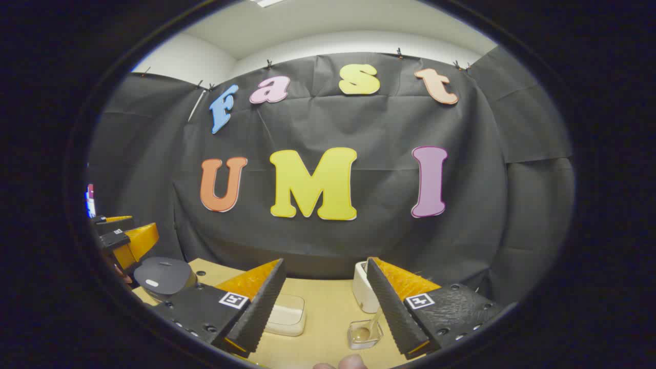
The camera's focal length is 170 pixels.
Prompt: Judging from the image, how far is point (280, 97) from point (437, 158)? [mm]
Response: Close to 791 mm.

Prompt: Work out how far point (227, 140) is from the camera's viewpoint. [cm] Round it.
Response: 74 cm.

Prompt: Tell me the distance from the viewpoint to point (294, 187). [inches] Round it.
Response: It's roughly 26 in from the lens.

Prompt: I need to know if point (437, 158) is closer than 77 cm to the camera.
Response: Yes.

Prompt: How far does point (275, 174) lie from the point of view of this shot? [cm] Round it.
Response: 68 cm, roughly.

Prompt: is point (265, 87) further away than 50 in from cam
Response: No.

